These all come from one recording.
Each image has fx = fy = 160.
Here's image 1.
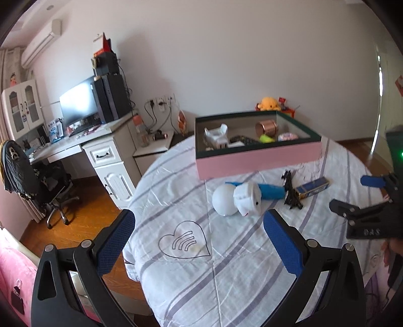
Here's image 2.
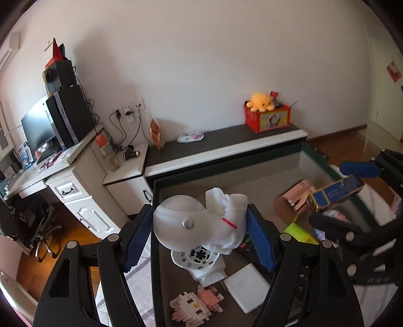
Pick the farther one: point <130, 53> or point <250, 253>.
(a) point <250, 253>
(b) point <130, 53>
b
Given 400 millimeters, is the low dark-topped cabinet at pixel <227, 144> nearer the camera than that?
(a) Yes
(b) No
b
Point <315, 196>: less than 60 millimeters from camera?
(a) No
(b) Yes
a
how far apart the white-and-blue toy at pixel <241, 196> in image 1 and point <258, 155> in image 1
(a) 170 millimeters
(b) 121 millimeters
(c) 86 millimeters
b
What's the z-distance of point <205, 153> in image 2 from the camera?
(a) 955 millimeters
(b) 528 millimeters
a
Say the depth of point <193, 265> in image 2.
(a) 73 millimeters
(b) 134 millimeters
b
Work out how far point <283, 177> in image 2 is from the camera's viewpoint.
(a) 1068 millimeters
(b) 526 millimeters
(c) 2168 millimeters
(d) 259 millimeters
d
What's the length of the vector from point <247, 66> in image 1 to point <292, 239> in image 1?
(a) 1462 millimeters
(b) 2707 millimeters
a
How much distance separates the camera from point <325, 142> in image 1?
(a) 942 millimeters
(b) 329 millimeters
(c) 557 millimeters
b
